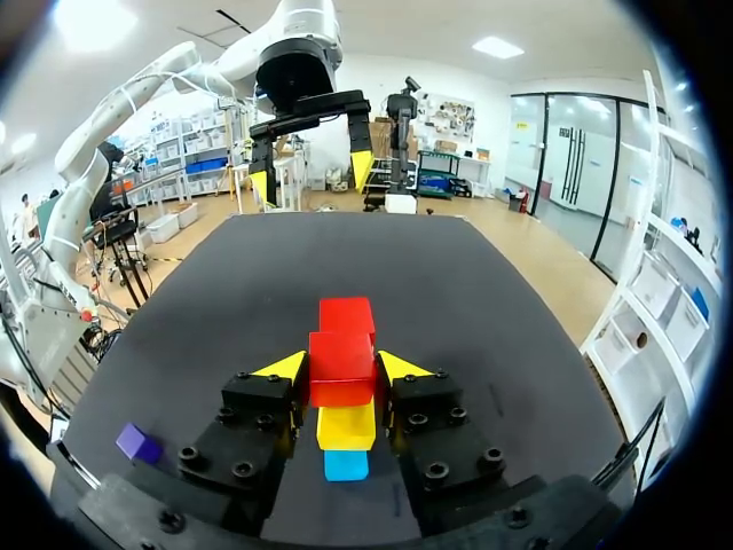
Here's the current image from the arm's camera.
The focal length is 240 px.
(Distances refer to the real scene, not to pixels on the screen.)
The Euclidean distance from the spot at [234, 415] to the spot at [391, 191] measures 9 ft.
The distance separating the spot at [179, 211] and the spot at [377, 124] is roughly 10 ft.
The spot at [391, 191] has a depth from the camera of 8 ft.
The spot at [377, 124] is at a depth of 11 ft.
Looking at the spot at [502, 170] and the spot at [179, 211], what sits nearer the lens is the spot at [179, 211].
